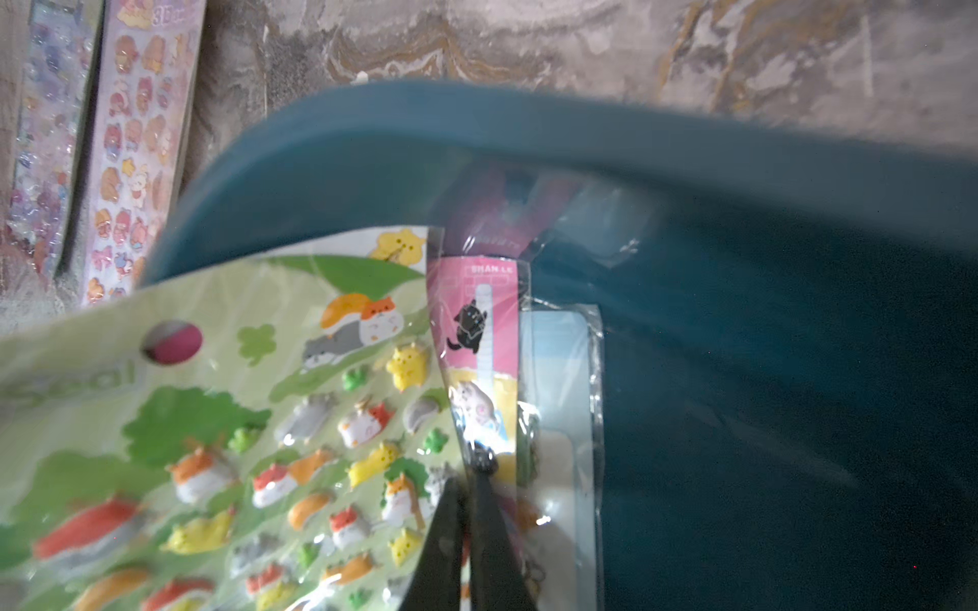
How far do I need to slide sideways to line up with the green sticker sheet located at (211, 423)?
Should be 53 millimetres left.
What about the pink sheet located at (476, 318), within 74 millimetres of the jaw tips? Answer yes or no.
Yes.
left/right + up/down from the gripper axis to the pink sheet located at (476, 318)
It's 1 millimetre right and 45 millimetres up.
